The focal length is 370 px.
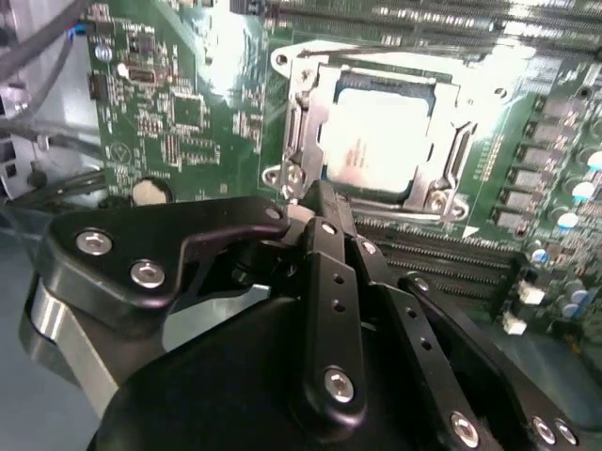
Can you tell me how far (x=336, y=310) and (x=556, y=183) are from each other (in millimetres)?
144

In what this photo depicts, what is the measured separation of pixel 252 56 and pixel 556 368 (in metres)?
0.214

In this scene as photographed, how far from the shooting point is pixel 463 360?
0.099 metres

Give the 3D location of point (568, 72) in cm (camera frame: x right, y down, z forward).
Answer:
(10.9, -6.1, 14.9)

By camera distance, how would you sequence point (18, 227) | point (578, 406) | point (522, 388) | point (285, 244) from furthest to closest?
point (18, 227)
point (578, 406)
point (285, 244)
point (522, 388)

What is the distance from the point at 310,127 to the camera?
0.171 m

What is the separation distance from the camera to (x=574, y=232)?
7.01 inches

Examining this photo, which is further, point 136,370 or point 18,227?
point 18,227

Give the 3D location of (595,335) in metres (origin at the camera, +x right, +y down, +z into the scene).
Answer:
(0.163, 0.062, 0.202)

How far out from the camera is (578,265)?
0.185m

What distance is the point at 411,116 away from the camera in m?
0.161

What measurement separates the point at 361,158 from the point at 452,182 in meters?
0.044

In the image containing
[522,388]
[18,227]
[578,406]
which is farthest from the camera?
[18,227]

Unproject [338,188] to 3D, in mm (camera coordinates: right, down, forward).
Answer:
(19, -17, 182)

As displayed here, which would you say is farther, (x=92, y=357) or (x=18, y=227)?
(x=18, y=227)

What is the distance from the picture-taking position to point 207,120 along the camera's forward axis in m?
0.186

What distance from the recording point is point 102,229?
0.074m

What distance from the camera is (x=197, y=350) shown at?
0.066 meters

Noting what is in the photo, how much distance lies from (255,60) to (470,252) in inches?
5.60

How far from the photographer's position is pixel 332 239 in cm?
11.5

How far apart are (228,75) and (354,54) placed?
0.194 ft

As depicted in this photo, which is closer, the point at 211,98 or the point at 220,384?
the point at 220,384

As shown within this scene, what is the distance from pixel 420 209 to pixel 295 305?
114mm
